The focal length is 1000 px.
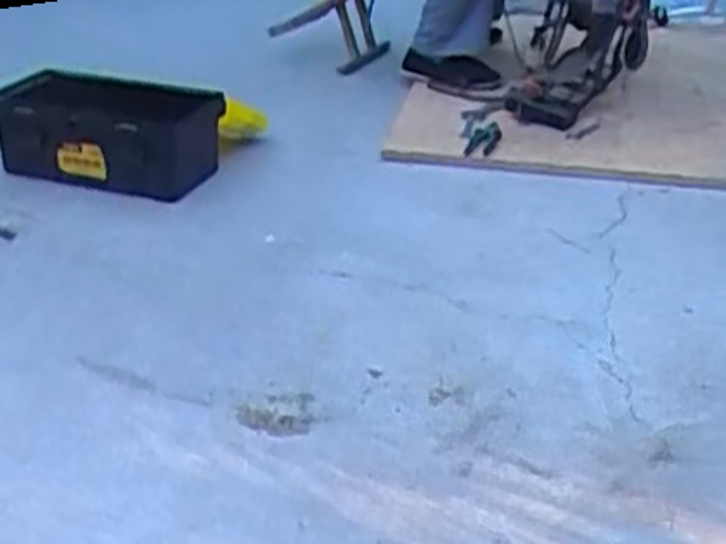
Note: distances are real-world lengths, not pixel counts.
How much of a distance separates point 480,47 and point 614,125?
30.7 cm

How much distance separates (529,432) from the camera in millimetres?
1282

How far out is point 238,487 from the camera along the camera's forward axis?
1.173 m

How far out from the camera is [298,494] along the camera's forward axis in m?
1.167

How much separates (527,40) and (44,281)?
891mm

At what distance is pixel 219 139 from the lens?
1773 mm

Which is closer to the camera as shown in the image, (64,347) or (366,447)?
(366,447)

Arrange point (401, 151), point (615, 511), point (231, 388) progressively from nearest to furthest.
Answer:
point (615, 511) → point (231, 388) → point (401, 151)

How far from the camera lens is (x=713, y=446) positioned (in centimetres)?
127.0

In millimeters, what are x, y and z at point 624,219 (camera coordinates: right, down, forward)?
(457, -92, 1775)

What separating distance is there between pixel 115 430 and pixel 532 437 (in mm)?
523

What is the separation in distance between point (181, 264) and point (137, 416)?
0.381 meters

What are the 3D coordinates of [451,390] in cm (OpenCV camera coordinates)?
(11.5, 15.5, 131.3)

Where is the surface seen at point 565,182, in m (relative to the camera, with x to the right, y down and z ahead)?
(0.345, -0.152, 1.723)

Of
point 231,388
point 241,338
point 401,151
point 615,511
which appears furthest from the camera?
point 401,151

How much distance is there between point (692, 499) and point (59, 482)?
2.387 feet

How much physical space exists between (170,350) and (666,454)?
680 millimetres

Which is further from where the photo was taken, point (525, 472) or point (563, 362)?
point (563, 362)

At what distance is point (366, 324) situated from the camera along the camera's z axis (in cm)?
147.9

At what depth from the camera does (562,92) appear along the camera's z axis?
6.088 feet

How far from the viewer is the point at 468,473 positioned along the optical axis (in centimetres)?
118.1

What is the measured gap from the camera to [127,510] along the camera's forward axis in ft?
3.602

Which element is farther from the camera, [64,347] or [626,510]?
[64,347]
